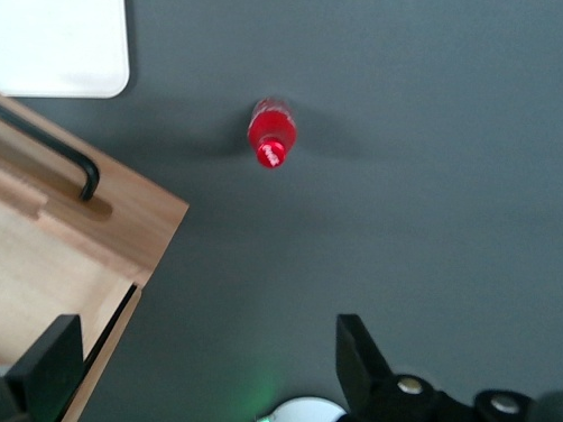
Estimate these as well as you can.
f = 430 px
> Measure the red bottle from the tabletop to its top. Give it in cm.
18.6
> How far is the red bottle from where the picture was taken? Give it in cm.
42.8
